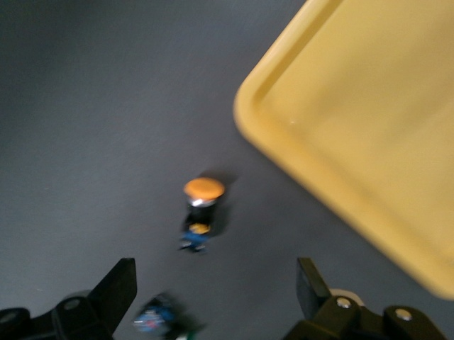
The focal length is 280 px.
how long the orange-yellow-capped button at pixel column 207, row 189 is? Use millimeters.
41 millimeters

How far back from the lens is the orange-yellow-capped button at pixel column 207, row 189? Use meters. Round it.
0.29 meters

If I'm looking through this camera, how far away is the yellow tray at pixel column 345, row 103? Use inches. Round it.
10 inches

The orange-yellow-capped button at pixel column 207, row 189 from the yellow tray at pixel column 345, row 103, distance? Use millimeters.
162 millimeters

